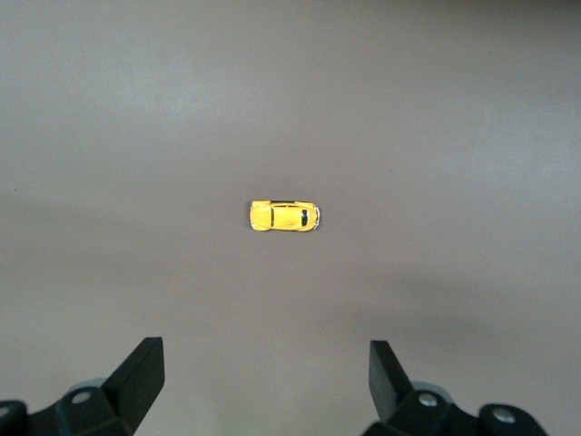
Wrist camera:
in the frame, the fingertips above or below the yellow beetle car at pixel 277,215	Below.
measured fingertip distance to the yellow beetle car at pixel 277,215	37.9 cm.
